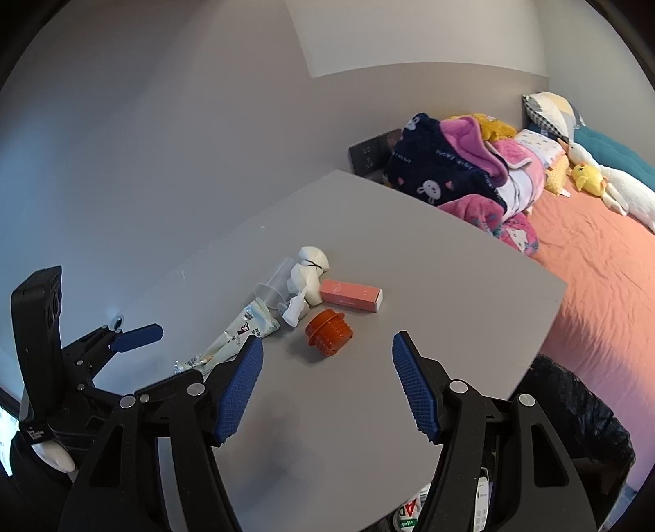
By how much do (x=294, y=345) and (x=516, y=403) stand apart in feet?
0.737

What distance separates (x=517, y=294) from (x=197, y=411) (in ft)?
0.986

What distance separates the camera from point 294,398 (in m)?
0.218

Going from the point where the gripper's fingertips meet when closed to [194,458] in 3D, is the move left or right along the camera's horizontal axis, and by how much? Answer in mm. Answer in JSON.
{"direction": "left", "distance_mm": 36}

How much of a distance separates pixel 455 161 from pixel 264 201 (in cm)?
39.3

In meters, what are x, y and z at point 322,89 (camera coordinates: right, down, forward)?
(-0.011, -0.369, 0.399)

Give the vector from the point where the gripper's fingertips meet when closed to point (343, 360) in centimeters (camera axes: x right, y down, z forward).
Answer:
(1.4, 4.6, 10.5)

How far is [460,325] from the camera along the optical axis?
8.81 inches

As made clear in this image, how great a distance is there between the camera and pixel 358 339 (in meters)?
0.246

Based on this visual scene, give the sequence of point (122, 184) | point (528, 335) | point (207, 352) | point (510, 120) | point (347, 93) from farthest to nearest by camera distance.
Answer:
point (510, 120) > point (347, 93) > point (122, 184) > point (207, 352) > point (528, 335)

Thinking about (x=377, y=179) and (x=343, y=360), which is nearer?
(x=343, y=360)

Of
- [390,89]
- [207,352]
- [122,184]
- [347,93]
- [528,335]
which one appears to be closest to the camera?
[528,335]

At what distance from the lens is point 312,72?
1.201ft

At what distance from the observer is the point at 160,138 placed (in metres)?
0.292

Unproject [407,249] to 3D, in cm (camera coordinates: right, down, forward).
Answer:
(10.2, -3.4, 31.3)

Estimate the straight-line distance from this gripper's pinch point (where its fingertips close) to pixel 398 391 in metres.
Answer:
0.115

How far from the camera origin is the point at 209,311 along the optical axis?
1.067 ft

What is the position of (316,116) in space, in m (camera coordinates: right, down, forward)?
(-0.023, -0.316, 0.429)

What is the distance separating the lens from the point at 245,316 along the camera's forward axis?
0.281 meters

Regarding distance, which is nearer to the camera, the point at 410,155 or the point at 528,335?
the point at 528,335

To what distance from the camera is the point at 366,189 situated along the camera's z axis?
438mm

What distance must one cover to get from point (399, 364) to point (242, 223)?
0.438m

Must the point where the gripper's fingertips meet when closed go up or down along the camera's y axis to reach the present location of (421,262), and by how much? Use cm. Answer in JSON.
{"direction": "up", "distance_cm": 5.2}

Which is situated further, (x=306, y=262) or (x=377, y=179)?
(x=377, y=179)

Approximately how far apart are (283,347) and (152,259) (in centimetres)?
33.0

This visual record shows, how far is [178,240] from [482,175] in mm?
589

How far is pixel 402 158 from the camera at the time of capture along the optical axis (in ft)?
1.648
